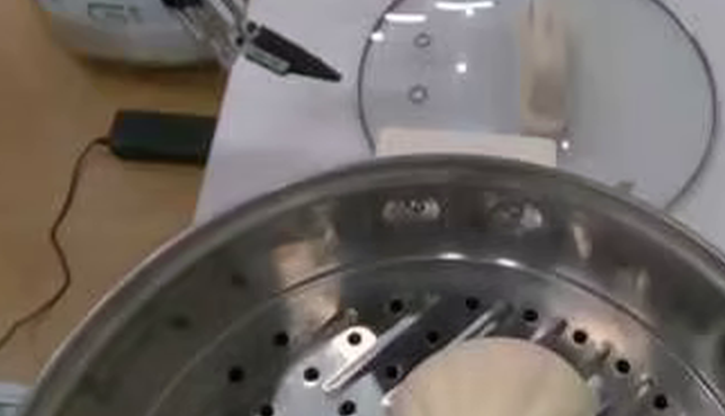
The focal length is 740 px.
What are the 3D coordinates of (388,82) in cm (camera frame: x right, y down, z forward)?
(2.2, -9.5, 58.2)

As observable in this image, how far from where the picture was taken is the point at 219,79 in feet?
5.516

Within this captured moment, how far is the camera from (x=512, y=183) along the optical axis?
0.960 ft

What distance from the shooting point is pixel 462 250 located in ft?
1.084

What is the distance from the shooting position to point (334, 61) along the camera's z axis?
0.604 meters

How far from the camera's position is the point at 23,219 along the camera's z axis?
1514mm

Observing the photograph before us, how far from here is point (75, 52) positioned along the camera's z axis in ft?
5.727

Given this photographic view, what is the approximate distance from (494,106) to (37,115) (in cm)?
134.7

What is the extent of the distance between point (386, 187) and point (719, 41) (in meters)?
0.415

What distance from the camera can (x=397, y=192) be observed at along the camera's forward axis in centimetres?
30.3

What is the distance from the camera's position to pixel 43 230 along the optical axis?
1.498 metres

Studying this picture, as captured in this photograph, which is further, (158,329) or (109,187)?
(109,187)

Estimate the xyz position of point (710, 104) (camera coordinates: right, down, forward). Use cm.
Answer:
(26.2, -7.9, 54.3)

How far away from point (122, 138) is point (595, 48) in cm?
118.5

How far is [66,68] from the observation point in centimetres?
172.9

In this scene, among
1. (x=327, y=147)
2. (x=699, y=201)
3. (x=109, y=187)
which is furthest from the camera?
(x=109, y=187)

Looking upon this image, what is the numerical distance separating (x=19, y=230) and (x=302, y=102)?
109.7 centimetres

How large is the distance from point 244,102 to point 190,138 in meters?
0.991

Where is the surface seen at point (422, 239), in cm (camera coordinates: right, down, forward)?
(2.7, 1.4, 32.8)

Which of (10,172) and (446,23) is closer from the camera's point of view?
(446,23)

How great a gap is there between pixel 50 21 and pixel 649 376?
1673 millimetres

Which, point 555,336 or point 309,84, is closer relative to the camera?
point 555,336

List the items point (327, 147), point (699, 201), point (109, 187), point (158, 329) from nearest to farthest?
point (158, 329)
point (699, 201)
point (327, 147)
point (109, 187)
